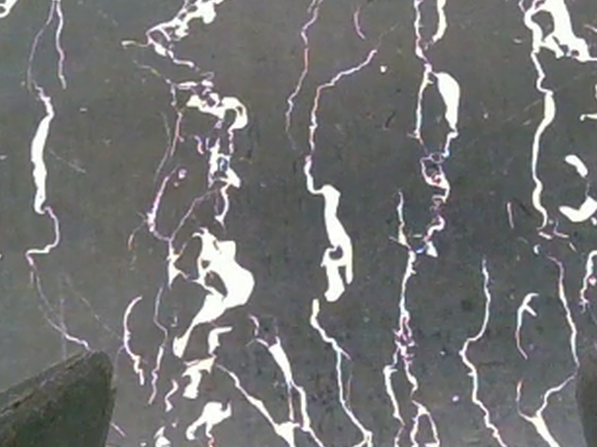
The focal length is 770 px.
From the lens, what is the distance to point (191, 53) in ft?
1.24

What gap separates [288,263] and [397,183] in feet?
0.20

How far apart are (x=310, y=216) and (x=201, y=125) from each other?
0.230ft

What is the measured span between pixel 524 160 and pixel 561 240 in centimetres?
3.9

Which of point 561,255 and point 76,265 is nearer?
point 561,255

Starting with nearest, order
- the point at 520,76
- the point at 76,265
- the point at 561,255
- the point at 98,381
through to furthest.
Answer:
the point at 98,381
the point at 561,255
the point at 520,76
the point at 76,265

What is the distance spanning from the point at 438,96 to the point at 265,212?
9.5 cm

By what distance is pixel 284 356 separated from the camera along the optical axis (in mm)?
336

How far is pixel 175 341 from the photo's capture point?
13.71 inches

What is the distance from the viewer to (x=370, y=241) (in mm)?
339

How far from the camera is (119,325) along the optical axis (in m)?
0.36

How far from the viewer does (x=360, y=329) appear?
332 millimetres

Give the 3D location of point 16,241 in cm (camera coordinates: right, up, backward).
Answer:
(-13.5, -0.9, -37.6)

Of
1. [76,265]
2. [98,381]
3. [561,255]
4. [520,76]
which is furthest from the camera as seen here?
[76,265]

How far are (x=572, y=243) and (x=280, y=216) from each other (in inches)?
5.09

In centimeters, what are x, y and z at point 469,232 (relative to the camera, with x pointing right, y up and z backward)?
(7.5, -0.4, -33.1)

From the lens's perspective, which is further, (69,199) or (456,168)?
(69,199)

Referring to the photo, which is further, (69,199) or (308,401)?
(69,199)

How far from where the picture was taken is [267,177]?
0.36m

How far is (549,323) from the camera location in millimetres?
316

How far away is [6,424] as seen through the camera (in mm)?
106

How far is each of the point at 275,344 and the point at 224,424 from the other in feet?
0.14

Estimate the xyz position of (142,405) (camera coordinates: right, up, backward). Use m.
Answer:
(-0.070, -0.083, -0.345)
